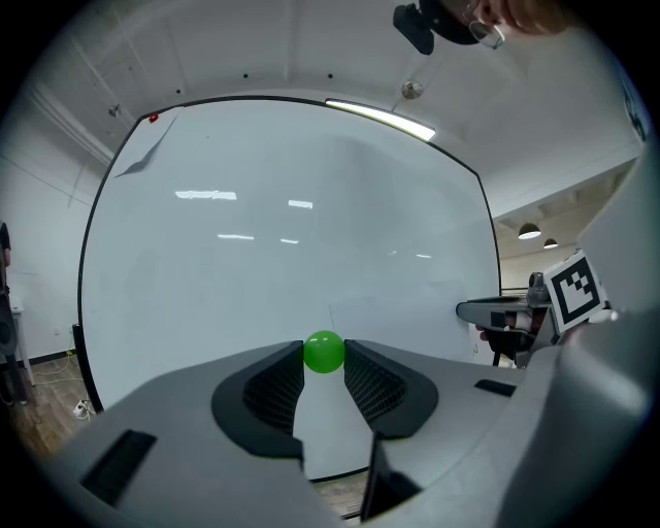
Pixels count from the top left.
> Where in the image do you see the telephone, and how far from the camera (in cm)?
I don't see any telephone in this image.
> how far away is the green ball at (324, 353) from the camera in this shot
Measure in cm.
10.5 cm
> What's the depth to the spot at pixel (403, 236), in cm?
27.4 cm
